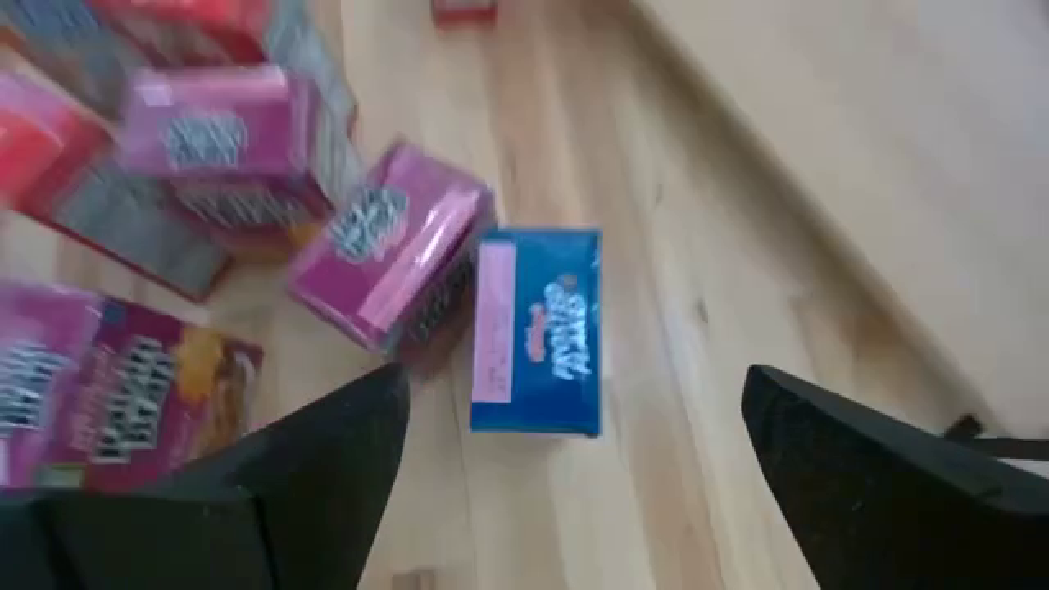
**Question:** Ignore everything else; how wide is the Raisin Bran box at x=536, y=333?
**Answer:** Just about 0.042 metres.

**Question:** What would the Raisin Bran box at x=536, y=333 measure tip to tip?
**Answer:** Estimated 0.071 metres.

